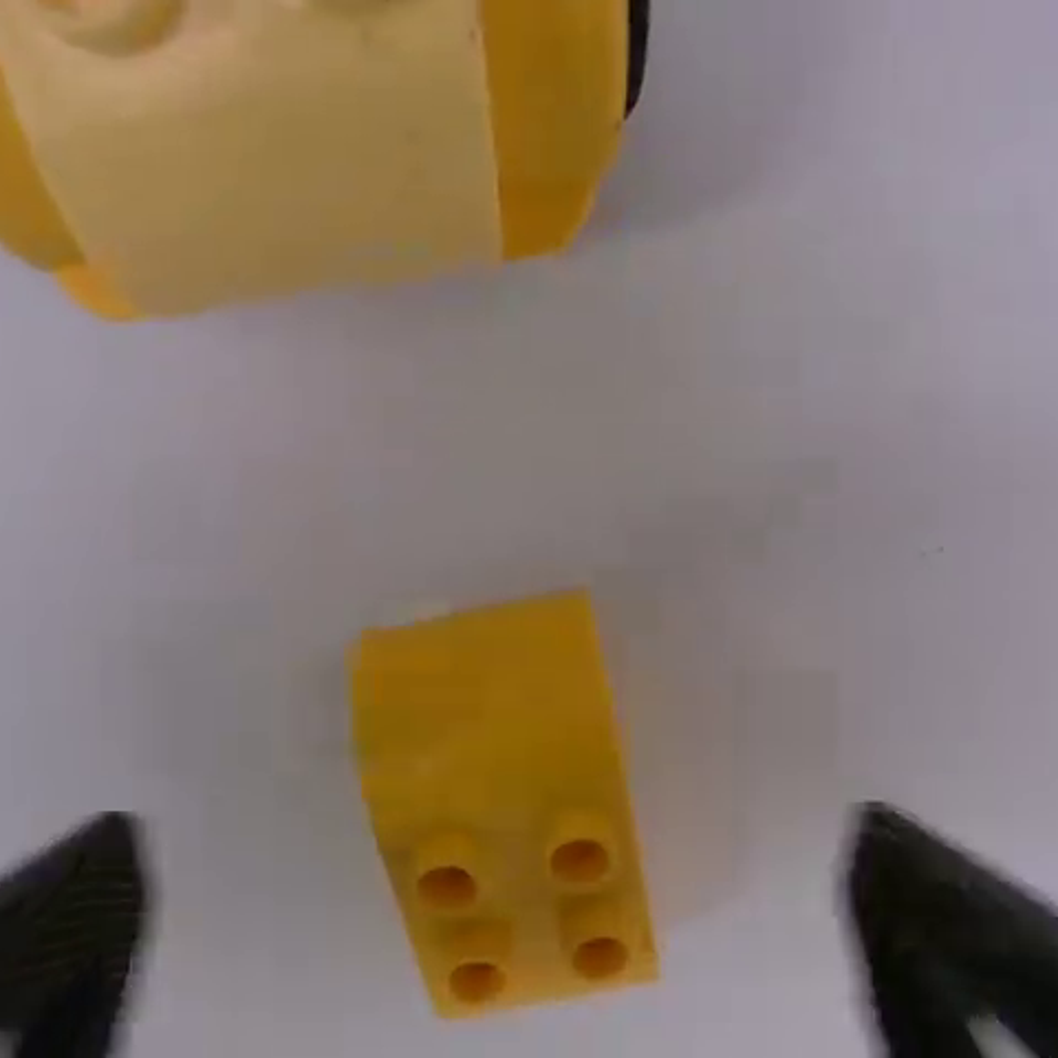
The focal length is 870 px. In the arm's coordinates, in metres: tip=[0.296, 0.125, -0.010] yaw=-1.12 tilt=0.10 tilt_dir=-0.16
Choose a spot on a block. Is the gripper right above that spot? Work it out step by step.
Block: at (492, 776)
Going straight down, the gripper lands at: (491, 831)
Offset right in the image ≈ 0.001 m
Offset up in the image ≈ 0.006 m
Image right, in the arm's axes = (cos(yaw), sin(yaw)) = (cos(-1.12), sin(-1.12)) = (0.436, -0.900)
Image up, in the arm's axes = (-sin(yaw), cos(yaw)) = (0.900, 0.436)
Move = offset right × image right + offset up × image up = 0.001 × (0.436, -0.900) + 0.006 × (0.900, 0.436) = (0.006, 0.002) m
Goal = tip + move = (0.296, 0.125) + (0.006, 0.002) = (0.302, 0.127) m
Distance to move = √(0.006² + 0.002²) = 0.006 m
Lined up (within 0.02 m)? 0.006 < 0.02, so yes
